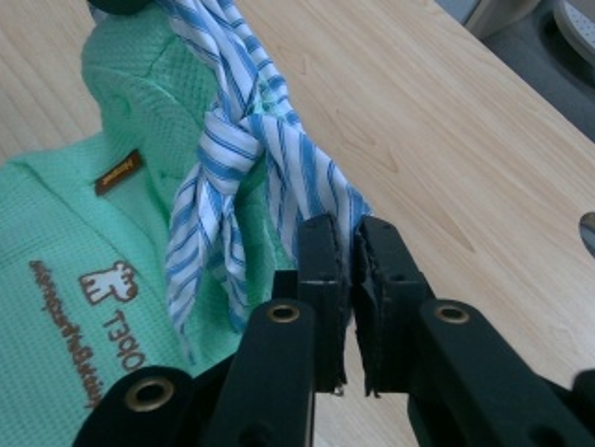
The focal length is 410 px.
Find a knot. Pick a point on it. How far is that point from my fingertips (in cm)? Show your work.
Where the fingertips would meet: pixel (341, 246), depth ~ 11.2 cm
Knot: pixel (229, 149), depth ~ 10.0 cm
Forward = object depth - fingertip depth = 10.0 - 11.2 = -1.2 cm
Right of the fingertips ~ -2.9 cm
Down from the fingertips ~ -2.5 cm
Total distance = sqrt(forward**2 + right**2 + down**2) = sqrt((-1.2)**2 + (-2.9)**2 + (-2.5)**2) = 4.0 cm
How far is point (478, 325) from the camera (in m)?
0.07
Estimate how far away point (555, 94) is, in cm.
135.9
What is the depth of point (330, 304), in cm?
7.4
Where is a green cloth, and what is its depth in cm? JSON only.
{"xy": [26, 349], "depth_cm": 16.9}
